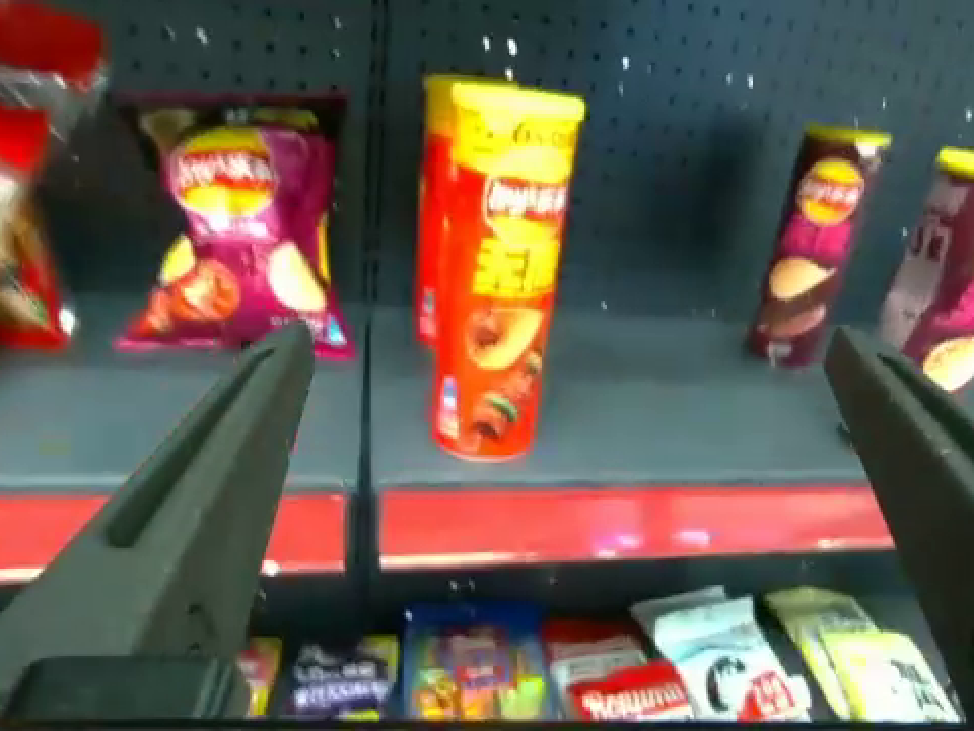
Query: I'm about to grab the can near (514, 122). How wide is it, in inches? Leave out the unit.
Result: 2.5
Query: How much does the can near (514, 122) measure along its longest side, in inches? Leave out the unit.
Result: 8.3
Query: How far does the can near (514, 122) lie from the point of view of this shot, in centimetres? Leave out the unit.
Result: 33.4
